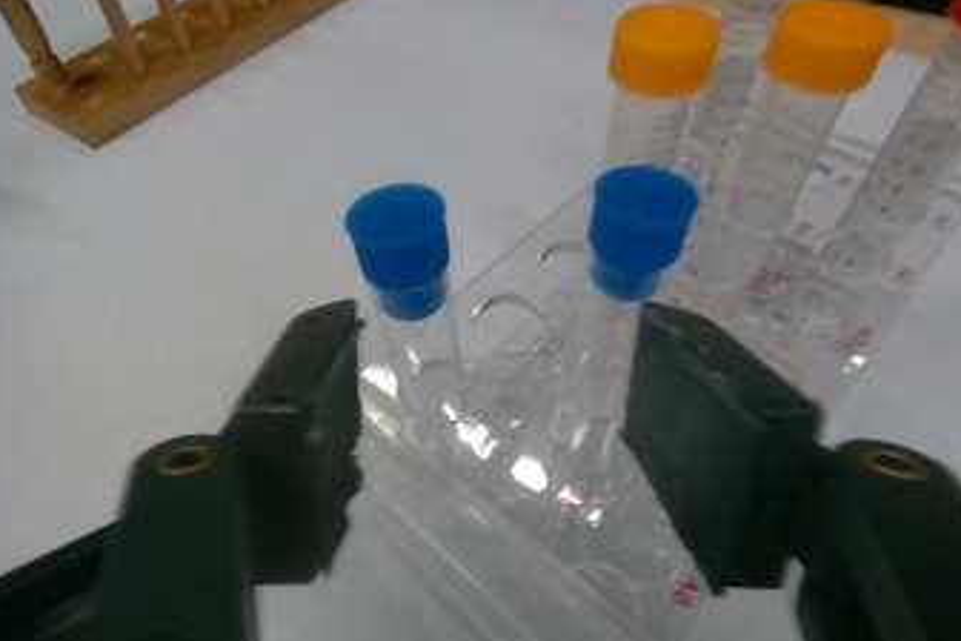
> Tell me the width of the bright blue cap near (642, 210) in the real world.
1.4 centimetres
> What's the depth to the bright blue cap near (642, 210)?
9.6 centimetres
